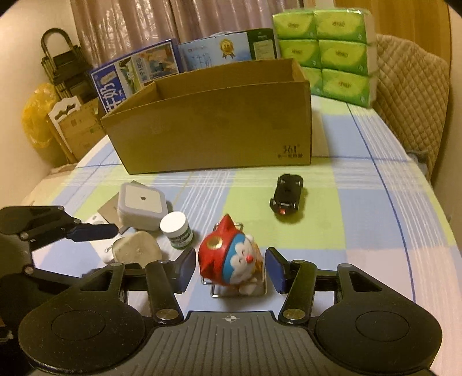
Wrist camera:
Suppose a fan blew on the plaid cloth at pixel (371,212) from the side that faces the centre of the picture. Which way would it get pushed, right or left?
right
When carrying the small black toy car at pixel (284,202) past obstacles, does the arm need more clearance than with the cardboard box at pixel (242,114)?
no
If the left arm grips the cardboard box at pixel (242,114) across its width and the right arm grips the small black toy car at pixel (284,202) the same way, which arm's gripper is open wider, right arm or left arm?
left arm
